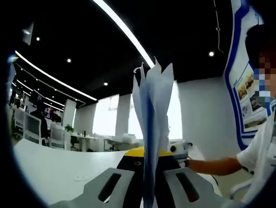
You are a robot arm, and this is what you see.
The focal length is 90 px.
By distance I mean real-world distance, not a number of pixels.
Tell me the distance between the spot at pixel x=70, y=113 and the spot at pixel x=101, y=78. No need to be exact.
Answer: 340 cm
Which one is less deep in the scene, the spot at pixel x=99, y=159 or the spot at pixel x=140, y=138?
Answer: The spot at pixel x=99, y=159
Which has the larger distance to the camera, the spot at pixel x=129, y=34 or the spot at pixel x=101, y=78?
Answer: The spot at pixel x=101, y=78
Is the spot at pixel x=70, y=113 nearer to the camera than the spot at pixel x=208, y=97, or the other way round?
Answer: The spot at pixel x=208, y=97
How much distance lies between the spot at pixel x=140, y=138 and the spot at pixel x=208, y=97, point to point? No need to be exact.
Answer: 243 cm
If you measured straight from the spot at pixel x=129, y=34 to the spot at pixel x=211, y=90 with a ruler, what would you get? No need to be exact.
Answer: 252 cm
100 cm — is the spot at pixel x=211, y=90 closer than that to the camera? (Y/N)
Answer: N
